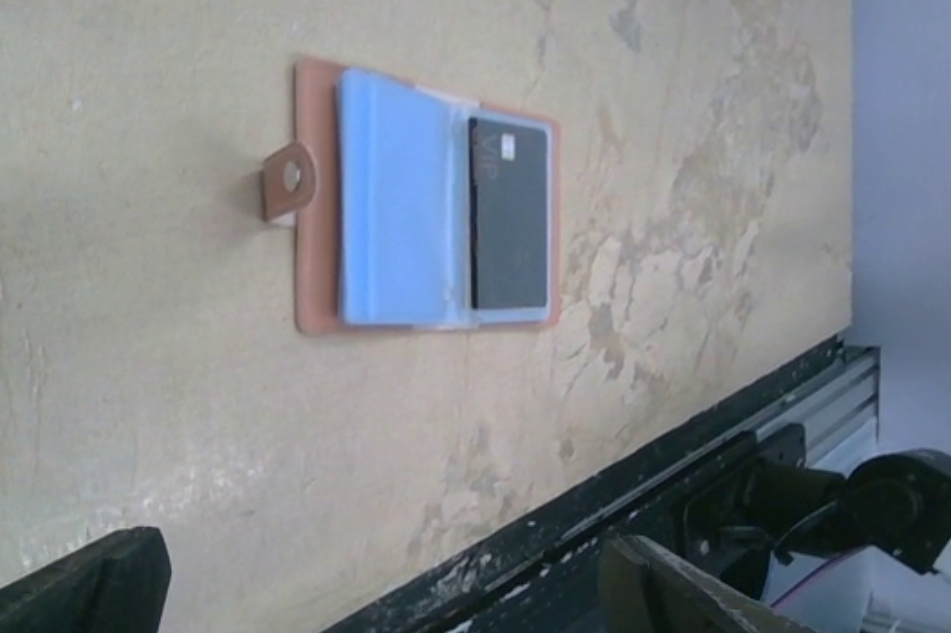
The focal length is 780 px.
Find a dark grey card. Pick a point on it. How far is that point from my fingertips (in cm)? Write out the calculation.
Where the fingertips would meet: pixel (381, 545), depth ≈ 14.8 cm
Dark grey card: pixel (507, 146), depth ≈ 36.3 cm
Forward = object depth − fingertip depth = 36.3 − 14.8 = 21.5 cm
Right of the fingertips ≈ 4.9 cm
Down from the fingertips ≈ -15.0 cm
Distance = √(forward² + right² + down²) = √(21.5² + 4.9² + (-15.0)²) = 26.7 cm
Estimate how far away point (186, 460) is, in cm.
28.2
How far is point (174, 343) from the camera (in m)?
0.274
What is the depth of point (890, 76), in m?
0.678
